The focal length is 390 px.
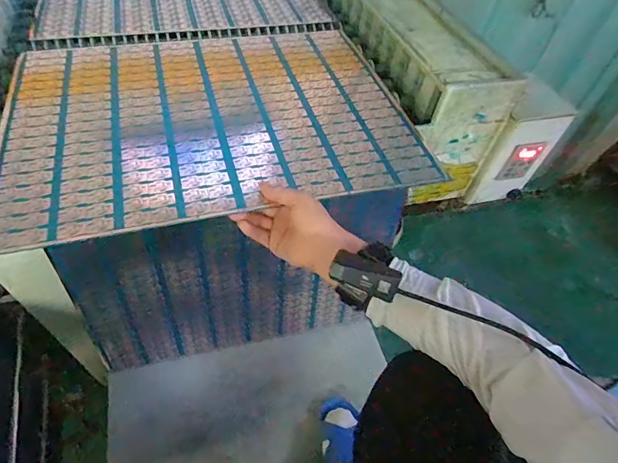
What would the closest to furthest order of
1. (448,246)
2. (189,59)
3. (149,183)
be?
(149,183), (189,59), (448,246)

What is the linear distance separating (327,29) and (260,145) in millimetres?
449

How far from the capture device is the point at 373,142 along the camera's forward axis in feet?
2.00

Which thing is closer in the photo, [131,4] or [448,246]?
[131,4]

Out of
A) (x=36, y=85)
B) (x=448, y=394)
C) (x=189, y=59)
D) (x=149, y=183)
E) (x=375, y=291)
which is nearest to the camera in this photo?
(x=375, y=291)

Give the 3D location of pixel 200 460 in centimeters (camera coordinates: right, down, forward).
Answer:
(-21.6, 45.6, 76.7)

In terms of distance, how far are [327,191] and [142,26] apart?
571mm

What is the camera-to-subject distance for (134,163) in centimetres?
52.1

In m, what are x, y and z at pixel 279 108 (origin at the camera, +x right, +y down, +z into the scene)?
(-0.049, -0.201, 0.637)

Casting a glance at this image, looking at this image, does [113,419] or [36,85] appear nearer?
[36,85]

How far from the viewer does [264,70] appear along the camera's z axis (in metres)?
0.70

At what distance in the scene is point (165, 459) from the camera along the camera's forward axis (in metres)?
0.75

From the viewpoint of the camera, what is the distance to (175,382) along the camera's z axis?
2.688 ft

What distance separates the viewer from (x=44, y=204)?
0.46m

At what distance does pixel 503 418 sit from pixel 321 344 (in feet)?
1.92

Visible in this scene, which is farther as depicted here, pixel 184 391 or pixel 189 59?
pixel 184 391

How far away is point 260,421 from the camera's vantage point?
828 mm

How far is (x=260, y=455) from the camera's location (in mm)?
799

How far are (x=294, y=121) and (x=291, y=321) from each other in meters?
0.46

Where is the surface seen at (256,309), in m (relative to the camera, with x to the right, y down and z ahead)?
(-0.113, 0.167, 0.833)

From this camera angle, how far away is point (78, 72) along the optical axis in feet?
2.09

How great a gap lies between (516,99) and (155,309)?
2.471ft

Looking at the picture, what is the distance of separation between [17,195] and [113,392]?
0.49m
